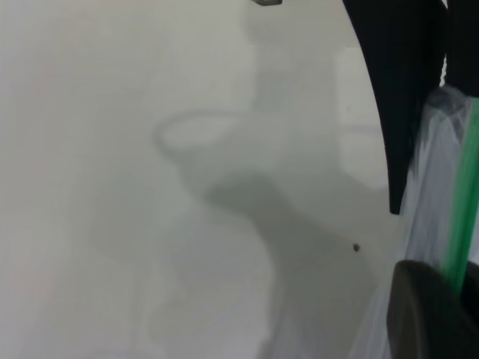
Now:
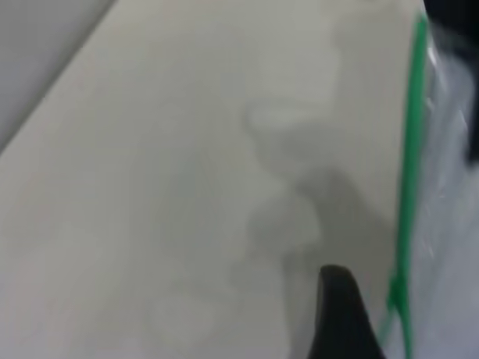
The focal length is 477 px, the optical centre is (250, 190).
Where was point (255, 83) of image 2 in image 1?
[155, 39]
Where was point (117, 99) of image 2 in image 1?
out of view
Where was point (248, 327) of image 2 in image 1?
[169, 319]
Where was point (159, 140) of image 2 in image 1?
[47, 117]
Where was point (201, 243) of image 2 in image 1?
[107, 232]
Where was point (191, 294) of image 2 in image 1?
[99, 291]
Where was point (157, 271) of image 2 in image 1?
[58, 271]
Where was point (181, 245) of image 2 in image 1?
[84, 237]
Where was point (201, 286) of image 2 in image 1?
[110, 280]
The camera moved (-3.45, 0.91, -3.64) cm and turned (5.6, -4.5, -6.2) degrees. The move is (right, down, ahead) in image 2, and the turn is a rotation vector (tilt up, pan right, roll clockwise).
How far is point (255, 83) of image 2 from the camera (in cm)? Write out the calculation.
In image 1: (155, 39)
Lens distortion: small
Corrected for the turn = (155, 39) rotated by (-5.6, 4.5, 6.2) degrees = (209, 83)
Shift in x = 209 − 255 = -46 px
Pixels from centre = 209 − 250 = -41 px
Depth = (focal length × move right − pixels from centre × move ahead) / shift = (477 × (-3.45) − (-41) × (-3.64)) / (-46) = (-1645.65 − 149.24) / (-46) = -1794.89 / (-46) = 39.0 cm
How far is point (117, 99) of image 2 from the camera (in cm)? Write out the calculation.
In image 1: out of view, so can't triangulate
Depth by eye ≈ 38.5 cm
